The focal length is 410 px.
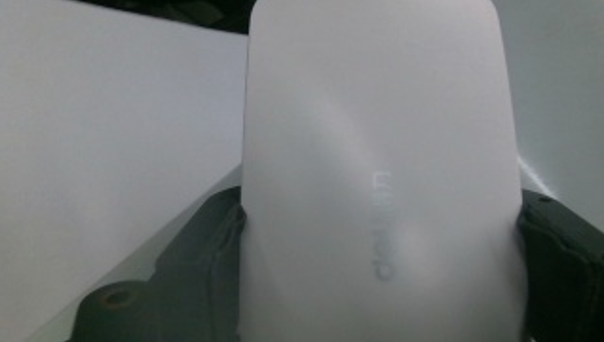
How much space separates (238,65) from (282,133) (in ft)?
1.329

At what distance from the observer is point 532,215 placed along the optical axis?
8.0 cm

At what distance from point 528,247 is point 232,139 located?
0.333 metres

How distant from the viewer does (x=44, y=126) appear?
295 millimetres

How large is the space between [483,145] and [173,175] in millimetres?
277

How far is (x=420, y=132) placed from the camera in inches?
3.41

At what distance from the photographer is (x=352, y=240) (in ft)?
0.270

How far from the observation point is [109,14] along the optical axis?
41.1 cm

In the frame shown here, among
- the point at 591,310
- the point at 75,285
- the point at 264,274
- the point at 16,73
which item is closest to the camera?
the point at 591,310

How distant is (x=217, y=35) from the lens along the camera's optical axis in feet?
1.615

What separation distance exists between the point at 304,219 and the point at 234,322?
2.4 cm

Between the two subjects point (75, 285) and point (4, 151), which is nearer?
point (75, 285)

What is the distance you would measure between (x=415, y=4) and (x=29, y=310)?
233 millimetres

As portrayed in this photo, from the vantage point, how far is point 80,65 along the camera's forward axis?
348 millimetres

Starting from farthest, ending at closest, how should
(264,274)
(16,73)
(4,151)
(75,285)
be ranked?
1. (16,73)
2. (4,151)
3. (75,285)
4. (264,274)

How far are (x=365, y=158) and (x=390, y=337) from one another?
0.118 ft

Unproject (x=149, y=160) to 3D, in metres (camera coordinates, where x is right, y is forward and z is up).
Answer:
(-0.114, 0.324, 0.008)

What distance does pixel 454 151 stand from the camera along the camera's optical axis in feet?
0.279

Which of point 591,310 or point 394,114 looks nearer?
point 591,310

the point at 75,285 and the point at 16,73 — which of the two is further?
the point at 16,73

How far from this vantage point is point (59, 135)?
0.973 ft

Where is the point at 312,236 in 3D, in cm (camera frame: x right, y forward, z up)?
(0.2, 8.4, -1.3)

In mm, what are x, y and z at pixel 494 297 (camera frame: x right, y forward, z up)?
(38, 78, -25)
